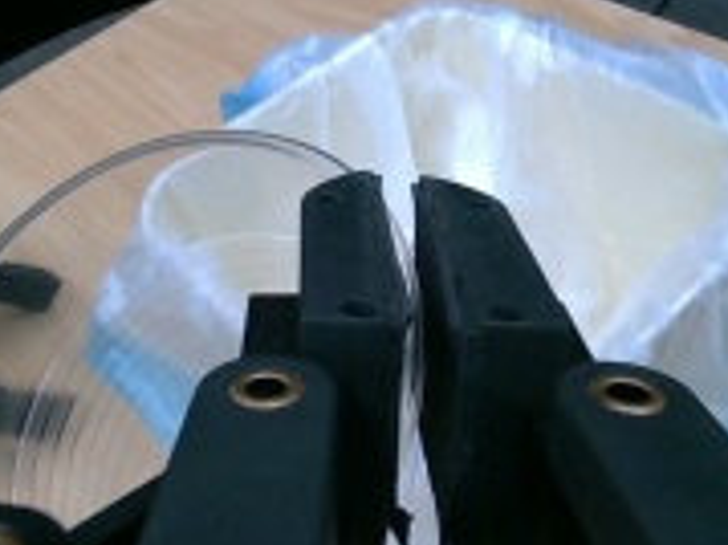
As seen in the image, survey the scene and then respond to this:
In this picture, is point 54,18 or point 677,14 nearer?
point 54,18

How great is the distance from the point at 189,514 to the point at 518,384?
0.03 meters

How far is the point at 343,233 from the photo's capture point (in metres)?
0.10

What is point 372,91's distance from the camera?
1.102 ft

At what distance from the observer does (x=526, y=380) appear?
0.08 m

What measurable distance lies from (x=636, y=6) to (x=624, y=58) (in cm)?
149.8

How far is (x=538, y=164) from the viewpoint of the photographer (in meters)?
0.34

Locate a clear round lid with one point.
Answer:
(71, 294)

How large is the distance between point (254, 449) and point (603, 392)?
3.0cm

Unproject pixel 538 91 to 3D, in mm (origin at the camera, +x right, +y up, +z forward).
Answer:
(63, 66, 320)

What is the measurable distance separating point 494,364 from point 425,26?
0.28 metres

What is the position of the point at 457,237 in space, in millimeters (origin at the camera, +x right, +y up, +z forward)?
(10, 4, 97)

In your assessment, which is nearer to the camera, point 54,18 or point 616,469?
point 616,469

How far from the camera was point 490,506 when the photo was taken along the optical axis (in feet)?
0.28

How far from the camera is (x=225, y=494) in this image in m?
0.06

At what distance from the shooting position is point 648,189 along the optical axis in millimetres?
310

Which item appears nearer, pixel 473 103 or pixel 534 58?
pixel 534 58

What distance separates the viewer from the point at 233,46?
591mm
